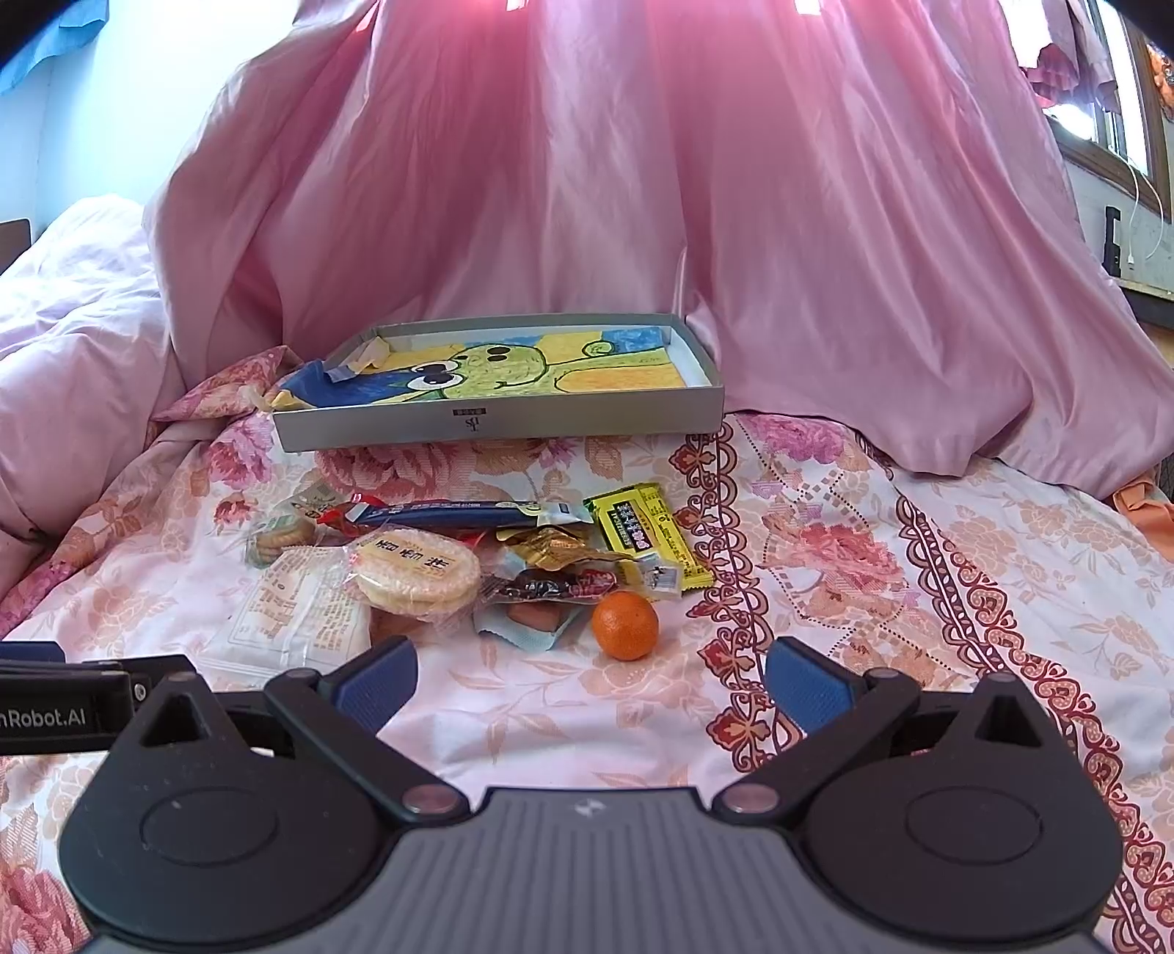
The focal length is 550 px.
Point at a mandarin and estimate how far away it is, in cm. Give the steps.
Location: (625, 625)
Edge pixels: (610, 592), (641, 659)
Apparent size = √((641 − 610)² + (659 − 592)²) = 74 px
Physical size ≈ 3.8 cm
Distance = focal length × physical size / apparent size = 550 × 3.8 / 74 = 28.2 cm
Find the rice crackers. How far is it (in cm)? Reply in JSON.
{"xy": [414, 572], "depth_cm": 26.9}
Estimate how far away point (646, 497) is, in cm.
39.1
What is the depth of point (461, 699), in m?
0.256
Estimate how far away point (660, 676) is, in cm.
25.5
